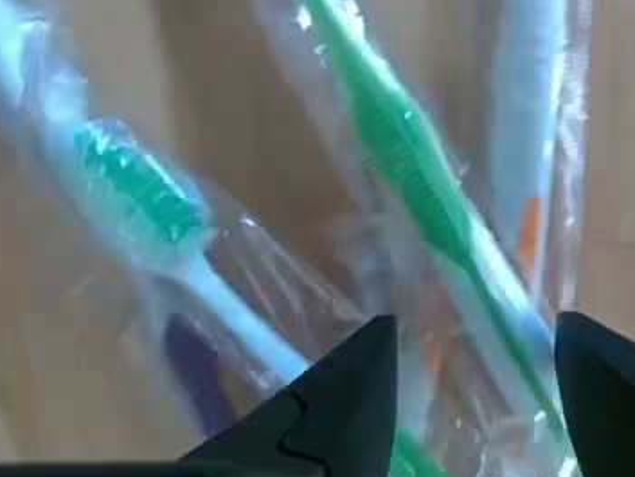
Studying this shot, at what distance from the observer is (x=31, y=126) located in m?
0.136

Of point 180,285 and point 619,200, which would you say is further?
point 180,285

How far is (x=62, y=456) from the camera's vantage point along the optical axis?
150 mm

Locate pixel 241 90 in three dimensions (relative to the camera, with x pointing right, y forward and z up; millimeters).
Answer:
(-15, 125, 30)

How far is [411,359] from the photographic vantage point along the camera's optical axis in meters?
0.124

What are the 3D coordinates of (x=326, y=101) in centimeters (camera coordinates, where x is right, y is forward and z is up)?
(0.2, 12.1, 2.8)

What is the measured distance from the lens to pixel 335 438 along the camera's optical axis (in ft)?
0.205

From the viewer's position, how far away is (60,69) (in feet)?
0.437

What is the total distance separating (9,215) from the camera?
5.59 inches

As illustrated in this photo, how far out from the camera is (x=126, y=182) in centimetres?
13.2

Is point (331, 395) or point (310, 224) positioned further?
point (310, 224)

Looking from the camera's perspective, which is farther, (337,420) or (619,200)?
(619,200)

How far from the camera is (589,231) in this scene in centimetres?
11.3

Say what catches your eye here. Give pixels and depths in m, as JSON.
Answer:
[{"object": "green-handled toothbrush", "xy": [416, 164], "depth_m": 0.114}]

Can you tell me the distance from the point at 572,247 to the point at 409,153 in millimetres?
40

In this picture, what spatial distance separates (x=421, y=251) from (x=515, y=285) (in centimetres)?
2.1

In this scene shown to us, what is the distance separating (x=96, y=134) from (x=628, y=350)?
113mm

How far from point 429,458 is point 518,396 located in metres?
0.024
